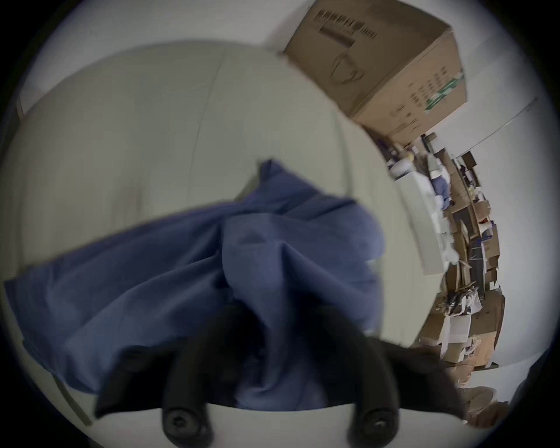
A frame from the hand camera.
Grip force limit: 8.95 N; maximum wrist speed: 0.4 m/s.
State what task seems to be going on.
Handling or folding cloth
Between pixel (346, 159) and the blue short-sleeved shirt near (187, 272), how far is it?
~12 in
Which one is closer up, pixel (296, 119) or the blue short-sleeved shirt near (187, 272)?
the blue short-sleeved shirt near (187, 272)
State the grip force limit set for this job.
The grip force limit is 8.95 N.
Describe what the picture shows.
A gripper with dark fingers is over a crumpled blue cloth on a pale surface, with a cardboard box nearby and a clutter of boxes and other items in the background.
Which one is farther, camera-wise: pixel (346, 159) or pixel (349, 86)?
pixel (349, 86)
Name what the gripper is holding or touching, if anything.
Blue fabric, possibly a garment
